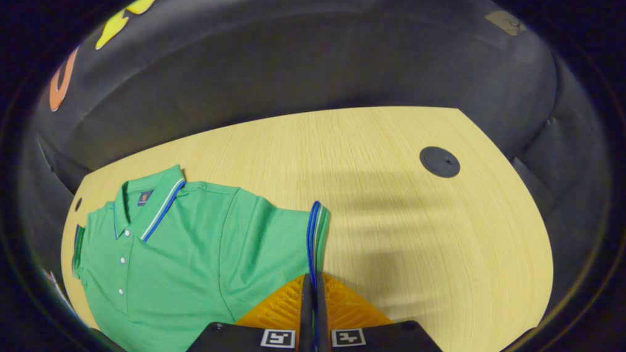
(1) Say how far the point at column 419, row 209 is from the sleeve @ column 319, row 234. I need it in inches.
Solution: About 3.9 in.
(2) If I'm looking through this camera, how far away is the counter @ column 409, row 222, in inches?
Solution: About 6.2 in.
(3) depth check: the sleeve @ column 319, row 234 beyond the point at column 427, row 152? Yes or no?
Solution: No.
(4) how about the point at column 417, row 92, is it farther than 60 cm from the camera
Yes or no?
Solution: No.
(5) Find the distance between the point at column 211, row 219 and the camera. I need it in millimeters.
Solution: About 179 mm.
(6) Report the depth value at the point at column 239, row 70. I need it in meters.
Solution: About 0.234 m.
